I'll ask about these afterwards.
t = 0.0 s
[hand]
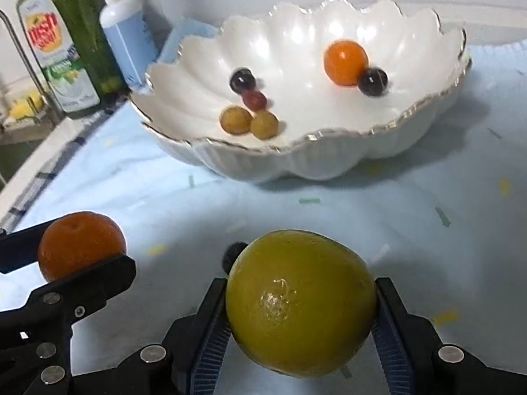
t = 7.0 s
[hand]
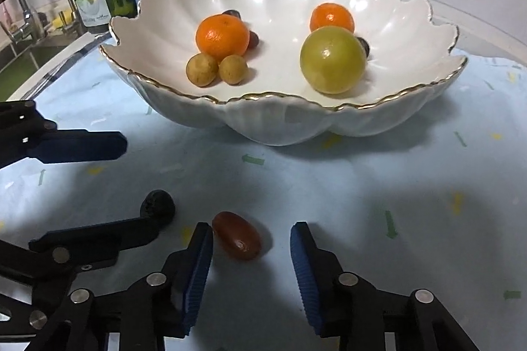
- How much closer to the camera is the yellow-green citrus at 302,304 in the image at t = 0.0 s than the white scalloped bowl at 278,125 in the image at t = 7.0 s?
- 23 millimeters
